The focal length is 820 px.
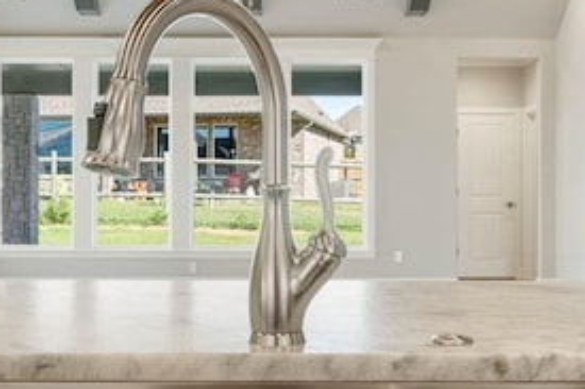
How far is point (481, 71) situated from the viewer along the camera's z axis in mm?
10188

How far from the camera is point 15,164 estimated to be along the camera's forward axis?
9.01 metres

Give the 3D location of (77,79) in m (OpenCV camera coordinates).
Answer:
(-2.34, -1.25, 8.90)

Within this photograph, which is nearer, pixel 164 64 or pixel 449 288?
pixel 449 288

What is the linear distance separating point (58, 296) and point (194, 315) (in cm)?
34

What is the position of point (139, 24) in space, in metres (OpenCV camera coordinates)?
(-0.19, -0.21, 0.99)

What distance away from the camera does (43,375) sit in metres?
1.01

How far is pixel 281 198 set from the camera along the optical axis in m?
1.10

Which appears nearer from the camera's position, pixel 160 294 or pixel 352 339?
pixel 352 339

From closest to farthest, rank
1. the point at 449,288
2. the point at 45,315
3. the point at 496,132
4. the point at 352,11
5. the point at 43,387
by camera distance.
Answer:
the point at 43,387
the point at 45,315
the point at 449,288
the point at 352,11
the point at 496,132

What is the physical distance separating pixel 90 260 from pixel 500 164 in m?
5.04

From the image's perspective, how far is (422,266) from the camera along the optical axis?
8939 millimetres

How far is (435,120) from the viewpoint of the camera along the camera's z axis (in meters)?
8.86

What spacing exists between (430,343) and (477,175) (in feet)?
30.7

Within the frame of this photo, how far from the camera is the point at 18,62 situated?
8956 mm

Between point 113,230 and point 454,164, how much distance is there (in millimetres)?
3743

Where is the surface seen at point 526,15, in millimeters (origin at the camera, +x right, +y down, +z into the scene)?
(2459, -1884, 8633)

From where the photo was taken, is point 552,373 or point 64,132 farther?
point 64,132

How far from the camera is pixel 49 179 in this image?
29.6 ft

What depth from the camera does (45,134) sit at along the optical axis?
9050mm

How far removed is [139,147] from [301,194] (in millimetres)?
8114

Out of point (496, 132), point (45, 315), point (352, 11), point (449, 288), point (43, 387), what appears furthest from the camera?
point (496, 132)

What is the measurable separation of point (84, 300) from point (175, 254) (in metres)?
7.56
